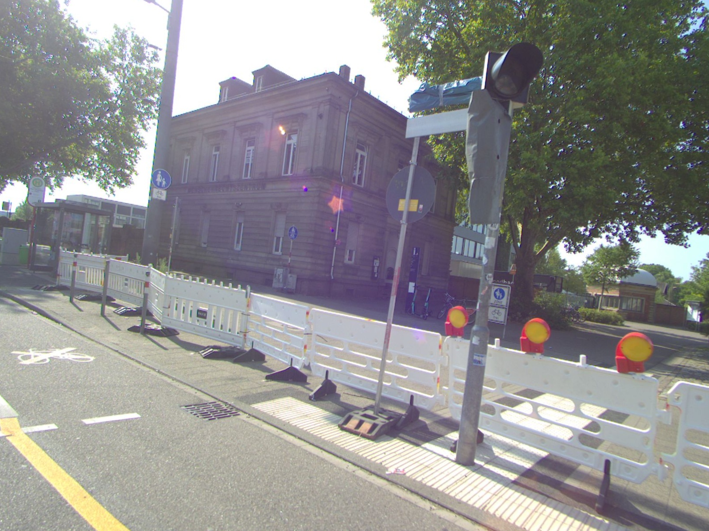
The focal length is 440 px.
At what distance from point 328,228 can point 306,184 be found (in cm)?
227

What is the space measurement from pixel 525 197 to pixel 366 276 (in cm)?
978

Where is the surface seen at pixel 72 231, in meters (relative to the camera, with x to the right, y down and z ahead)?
(-11.33, -1.31, 17.70)

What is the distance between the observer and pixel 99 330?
7889mm

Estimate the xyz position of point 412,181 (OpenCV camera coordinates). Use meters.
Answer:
(0.62, -0.85, 4.62)

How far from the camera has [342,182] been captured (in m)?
20.9

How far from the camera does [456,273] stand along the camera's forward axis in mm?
33046

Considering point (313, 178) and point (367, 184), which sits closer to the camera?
point (313, 178)

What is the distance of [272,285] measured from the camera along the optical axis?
72.0 feet

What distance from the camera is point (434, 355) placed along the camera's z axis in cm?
463

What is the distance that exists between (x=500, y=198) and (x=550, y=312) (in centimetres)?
2081

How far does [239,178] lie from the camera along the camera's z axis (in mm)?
24781

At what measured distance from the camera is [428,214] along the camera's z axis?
4543 mm

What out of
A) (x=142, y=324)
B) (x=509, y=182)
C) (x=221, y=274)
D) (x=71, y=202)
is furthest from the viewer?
(x=221, y=274)

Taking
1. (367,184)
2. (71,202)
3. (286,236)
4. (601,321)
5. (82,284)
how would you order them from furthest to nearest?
(601,321)
(367,184)
(286,236)
(71,202)
(82,284)

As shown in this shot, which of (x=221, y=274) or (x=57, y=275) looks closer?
(x=57, y=275)

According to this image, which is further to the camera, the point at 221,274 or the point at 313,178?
the point at 221,274

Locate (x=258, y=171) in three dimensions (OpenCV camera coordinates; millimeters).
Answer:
(-5174, -4863, 23660)

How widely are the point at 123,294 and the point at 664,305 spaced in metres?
47.5

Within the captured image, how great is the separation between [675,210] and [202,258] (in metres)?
26.9

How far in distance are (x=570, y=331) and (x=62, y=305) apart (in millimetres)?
20777

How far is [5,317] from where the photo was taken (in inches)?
318

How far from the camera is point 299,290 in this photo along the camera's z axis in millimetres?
20406
